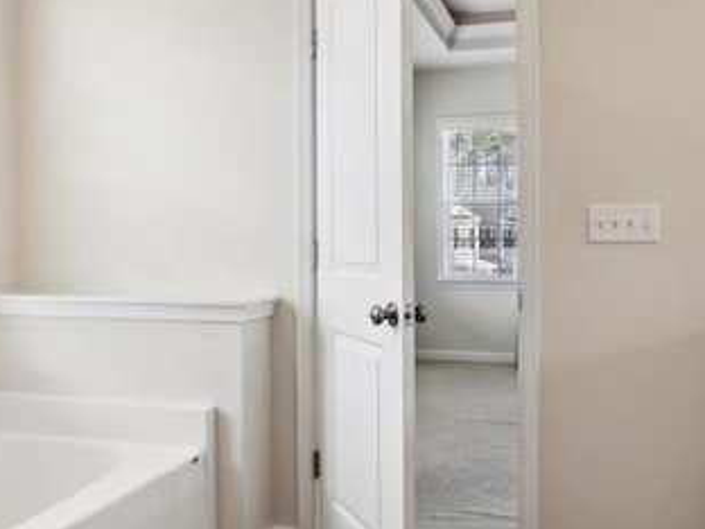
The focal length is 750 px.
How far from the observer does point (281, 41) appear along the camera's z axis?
2.67 metres

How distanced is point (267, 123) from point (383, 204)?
2.59 feet

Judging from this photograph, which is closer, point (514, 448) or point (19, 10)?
point (19, 10)

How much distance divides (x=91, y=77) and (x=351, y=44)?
1.19m

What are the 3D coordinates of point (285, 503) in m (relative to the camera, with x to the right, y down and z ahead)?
(-0.23, 0.85, 2.69)

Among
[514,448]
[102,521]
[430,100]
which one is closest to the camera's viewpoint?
[102,521]

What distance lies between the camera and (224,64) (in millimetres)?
2750

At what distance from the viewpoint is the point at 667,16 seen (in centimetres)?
227

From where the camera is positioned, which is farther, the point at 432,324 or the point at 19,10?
the point at 432,324

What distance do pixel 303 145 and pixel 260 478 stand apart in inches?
45.9

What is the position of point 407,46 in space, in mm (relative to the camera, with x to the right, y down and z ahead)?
(149, -581, 1978)

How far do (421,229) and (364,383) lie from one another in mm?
4732

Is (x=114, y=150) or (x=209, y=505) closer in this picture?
(x=209, y=505)

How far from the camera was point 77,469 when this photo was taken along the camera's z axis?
2.54 meters

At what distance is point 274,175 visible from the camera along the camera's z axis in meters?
2.69

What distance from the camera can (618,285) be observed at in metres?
2.33

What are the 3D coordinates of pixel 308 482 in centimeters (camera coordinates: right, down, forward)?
(-15, 77, 265)

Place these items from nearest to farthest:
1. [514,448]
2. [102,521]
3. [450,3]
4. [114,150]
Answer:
[102,521], [114,150], [514,448], [450,3]

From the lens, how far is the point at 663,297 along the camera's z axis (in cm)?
230

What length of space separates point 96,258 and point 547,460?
6.02 ft

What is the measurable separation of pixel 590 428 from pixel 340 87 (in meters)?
1.36

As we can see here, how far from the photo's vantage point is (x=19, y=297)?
2.77 meters

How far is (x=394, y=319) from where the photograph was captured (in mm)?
2015
